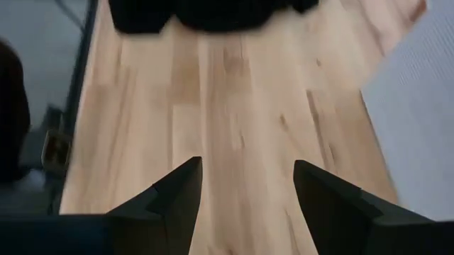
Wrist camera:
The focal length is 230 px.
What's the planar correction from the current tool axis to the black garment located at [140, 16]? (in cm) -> left 17.0 and up 10.1
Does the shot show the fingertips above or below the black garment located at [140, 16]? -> below
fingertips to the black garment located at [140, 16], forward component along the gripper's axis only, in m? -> 0.363
